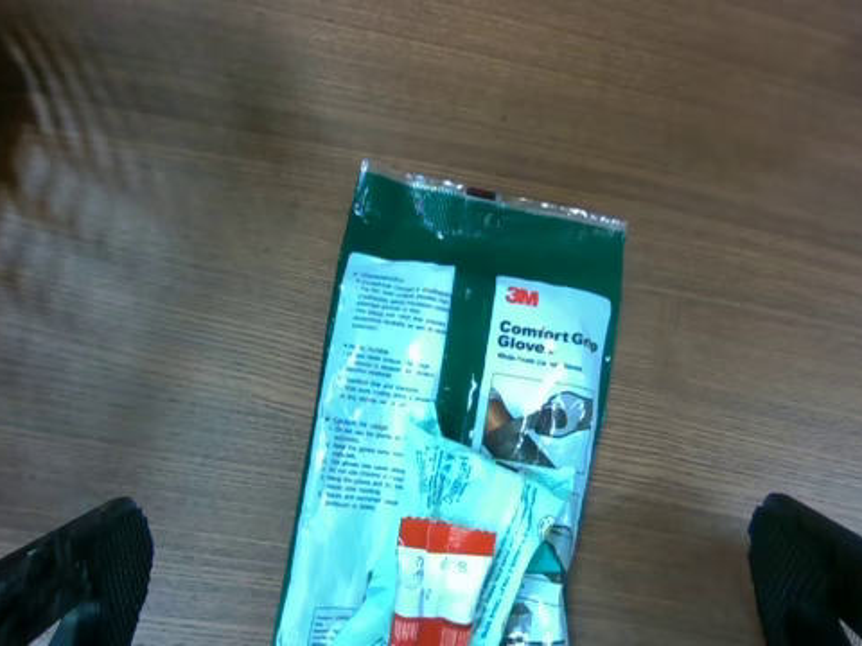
> how far from the red sachet located at (444, 575) are the gripper tips right now
Report lengths in millimetres. No need to be exact. Tell me briefly.
Around 115 millimeters, I'd say.
> Could you work out how far sideways the hand has to go to line up with the green glove packet located at (480, 375) in millimetres? No need to be exact. Tell me briefly.
Roughly 12 millimeters to the right.
> How far in front of the tool tip does the green glove packet located at (480, 375) sit along the tool axis, ignoring sideways offset in millimetres? No need to be exact. Tell me briefly.
159 millimeters or so.
